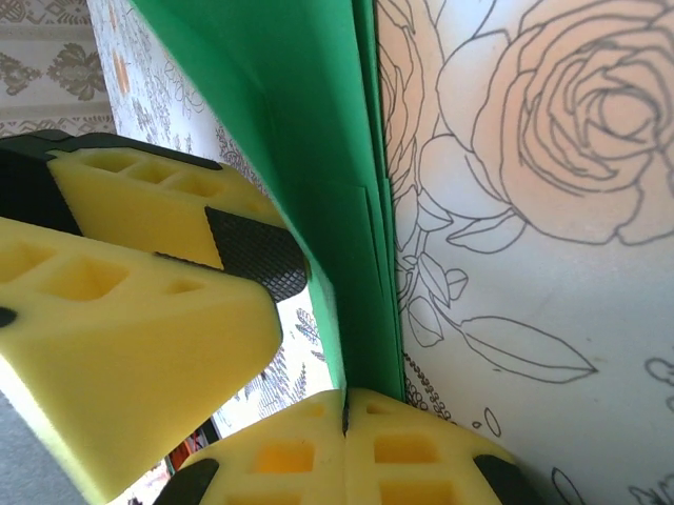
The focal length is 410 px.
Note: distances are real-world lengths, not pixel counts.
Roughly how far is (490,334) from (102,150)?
102 mm

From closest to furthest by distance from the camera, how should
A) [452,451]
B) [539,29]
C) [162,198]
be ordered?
1. [539,29]
2. [452,451]
3. [162,198]

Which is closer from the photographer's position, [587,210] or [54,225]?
[587,210]

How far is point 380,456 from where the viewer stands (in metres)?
0.070

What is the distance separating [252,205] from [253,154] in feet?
0.039

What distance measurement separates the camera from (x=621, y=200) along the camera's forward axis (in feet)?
0.135

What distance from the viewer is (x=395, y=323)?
0.261 ft

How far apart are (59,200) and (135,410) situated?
0.207 ft

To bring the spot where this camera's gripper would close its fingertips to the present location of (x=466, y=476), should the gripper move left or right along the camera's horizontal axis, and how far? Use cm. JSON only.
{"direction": "right", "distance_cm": 1.7}

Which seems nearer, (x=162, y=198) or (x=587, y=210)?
(x=587, y=210)

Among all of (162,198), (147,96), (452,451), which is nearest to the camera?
(452,451)

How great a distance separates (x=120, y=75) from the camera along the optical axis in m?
0.341

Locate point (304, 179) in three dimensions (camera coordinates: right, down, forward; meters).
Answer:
(-0.008, -0.016, 0.090)

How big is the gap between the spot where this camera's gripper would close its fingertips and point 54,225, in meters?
0.085

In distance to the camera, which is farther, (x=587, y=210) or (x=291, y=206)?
(x=291, y=206)

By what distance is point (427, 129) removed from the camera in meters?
0.061

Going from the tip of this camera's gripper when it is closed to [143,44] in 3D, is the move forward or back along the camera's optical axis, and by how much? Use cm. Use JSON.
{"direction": "forward", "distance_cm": 13.4}

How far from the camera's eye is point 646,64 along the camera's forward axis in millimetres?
37

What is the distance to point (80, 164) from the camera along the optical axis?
97 mm

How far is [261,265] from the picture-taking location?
95 millimetres

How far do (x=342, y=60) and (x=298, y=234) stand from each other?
0.037 metres

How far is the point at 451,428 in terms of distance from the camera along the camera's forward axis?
0.071 metres

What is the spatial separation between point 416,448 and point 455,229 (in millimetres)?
39

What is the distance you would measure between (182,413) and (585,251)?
64 millimetres

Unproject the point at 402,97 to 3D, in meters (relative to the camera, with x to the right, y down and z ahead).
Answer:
(0.010, -0.024, 0.064)

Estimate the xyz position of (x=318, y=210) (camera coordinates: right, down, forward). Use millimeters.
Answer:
(-5, -9, 89)

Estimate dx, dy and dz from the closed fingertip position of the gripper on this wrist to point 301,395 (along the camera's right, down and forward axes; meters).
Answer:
(-0.014, 0.014, 0.049)
